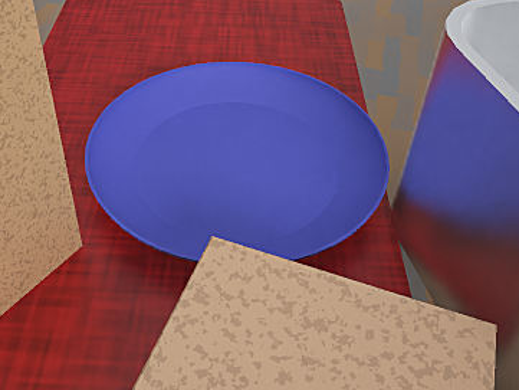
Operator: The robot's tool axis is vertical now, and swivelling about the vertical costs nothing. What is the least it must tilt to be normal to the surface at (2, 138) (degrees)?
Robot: About 90 degrees.
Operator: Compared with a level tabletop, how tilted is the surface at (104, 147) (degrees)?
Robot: About 32 degrees.
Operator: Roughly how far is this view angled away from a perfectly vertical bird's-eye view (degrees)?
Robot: About 44 degrees.
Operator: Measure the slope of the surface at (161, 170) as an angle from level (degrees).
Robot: About 0 degrees.
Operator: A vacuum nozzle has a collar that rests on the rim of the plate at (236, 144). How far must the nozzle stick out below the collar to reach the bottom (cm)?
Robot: About 1.4cm.
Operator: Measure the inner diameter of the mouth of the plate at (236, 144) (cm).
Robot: About 15.2cm.
